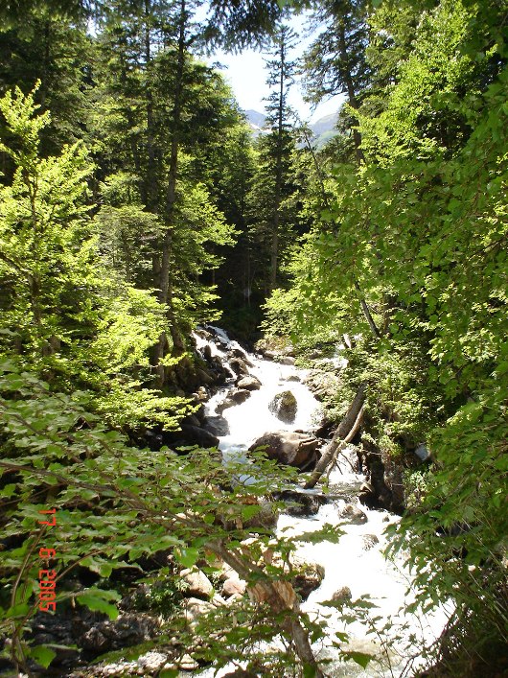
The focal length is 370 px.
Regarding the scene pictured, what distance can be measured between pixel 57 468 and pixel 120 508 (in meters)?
0.41

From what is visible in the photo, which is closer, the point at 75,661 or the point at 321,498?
the point at 75,661

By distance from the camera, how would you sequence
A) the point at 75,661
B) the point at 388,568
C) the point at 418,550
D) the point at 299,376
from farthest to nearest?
the point at 299,376, the point at 388,568, the point at 75,661, the point at 418,550

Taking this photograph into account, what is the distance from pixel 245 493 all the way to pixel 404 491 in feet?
26.5

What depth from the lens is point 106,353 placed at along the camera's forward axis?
251 inches

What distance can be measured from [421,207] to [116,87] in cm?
1571

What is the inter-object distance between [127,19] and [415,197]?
4.40 m

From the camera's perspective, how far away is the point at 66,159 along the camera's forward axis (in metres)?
6.48

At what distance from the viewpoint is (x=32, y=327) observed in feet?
18.3

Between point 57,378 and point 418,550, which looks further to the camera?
point 57,378

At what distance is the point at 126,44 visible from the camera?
14555 millimetres

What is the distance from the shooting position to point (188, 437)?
498 inches

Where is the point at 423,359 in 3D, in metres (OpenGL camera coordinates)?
(3.76, -0.45, -8.16)

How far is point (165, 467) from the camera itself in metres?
2.34

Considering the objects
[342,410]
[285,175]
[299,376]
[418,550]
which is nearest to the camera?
[418,550]

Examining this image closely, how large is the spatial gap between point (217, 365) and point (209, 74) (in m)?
12.8

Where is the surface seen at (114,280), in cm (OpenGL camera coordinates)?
(-360, 151, -948)

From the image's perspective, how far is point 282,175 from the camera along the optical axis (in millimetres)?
26172

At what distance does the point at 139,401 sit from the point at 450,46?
31.4 ft

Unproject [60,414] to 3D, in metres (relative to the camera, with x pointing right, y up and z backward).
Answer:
(-1.32, -0.52, -2.52)

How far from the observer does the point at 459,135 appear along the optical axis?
816cm

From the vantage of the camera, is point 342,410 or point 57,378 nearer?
point 57,378

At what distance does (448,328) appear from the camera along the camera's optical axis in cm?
285
